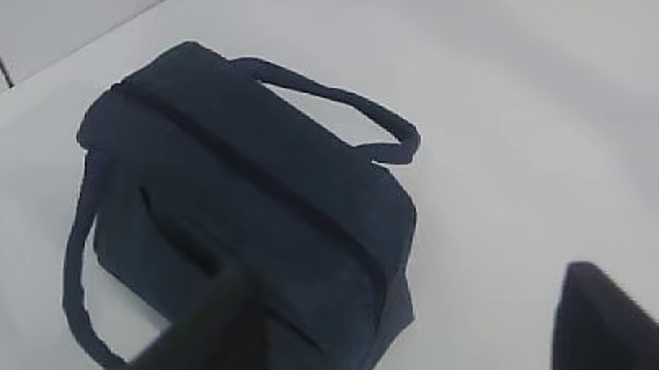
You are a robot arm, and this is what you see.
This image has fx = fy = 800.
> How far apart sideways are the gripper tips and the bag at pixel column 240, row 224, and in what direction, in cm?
9.3 centimeters left to line up with the bag at pixel column 240, row 224.
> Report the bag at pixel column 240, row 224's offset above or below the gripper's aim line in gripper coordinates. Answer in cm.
The gripper's vertical error to the bag at pixel column 240, row 224, expressed in its own frame, is 14.9 centimeters down.
